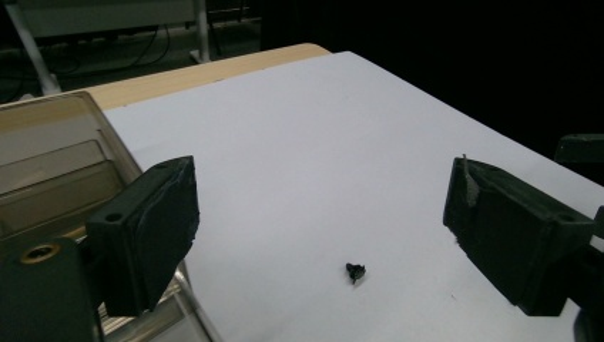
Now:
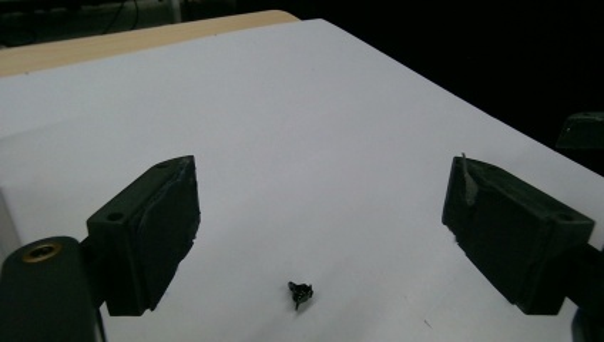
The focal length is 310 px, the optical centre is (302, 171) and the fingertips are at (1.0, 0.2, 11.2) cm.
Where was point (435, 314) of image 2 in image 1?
[460, 291]
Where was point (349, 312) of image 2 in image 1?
[393, 287]
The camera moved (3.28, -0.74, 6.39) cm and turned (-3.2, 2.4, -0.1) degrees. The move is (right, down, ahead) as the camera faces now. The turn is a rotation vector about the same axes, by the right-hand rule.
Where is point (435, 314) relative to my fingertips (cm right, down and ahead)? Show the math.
Match in image 1: (460, 291)
Lens distortion: small
With the camera's turn undone = (460, 291) rotated by (3.2, -2.4, 0.1) degrees = (441, 270)
Parallax in y = 270 - 314 = -44 px
Pixels from centre = 270 - 171 = 99 px
Depth = (focal length * move down - pixels from centre * move ahead) / parallax = (310 * (-0.74) - 99 * 6.39) / (-44) = (-229.4 - 632.61) / (-44) = -862.01 / (-44) = 19.6 cm
Right of the camera = (x - centre x) * depth / focal length = (435 - 302) * 19.6 / 310 = 8.4 cm
Down from the camera = (y - centre y) * depth / focal length = (314 - 171) * 19.6 / 310 = 9.0 cm
From the fingertips = (right, down, depth) - fingertips = (8.4, 9.0, 19.6) - (1.0, 0.2, 11.2) = (7.4, 8.8, 8.4) cm
Would closing now pinch that exact spot? no
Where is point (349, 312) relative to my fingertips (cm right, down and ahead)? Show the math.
Match in image 1: (393, 287)
Lens distortion: small
With the camera's turn undone = (393, 287) rotated by (3.2, -2.4, 0.1) degrees = (377, 267)
Parallax in y = 267 - 312 = -45 px
Pixels from centre = 267 - 171 = 96 px
Depth = (focal length * move down - pixels from centre * move ahead) / parallax = (310 * (-0.74) - 96 * 6.39) / (-45) = (-229.4 - 613.44) / (-45) = -842.84 / (-45) = 18.7 cm
Right of the camera = (x - centre x) * depth / focal length = (349 - 302) * 18.7 / 310 = 2.8 cm
Down from the camera = (y - centre y) * depth / focal length = (312 - 171) * 18.7 / 310 = 8.5 cm
From the fingertips = (right, down, depth) - fingertips = (2.8, 8.5, 18.7) - (1.0, 0.2, 11.2) = (1.8, 8.3, 7.5) cm
Would closing now pinch that exact spot? no
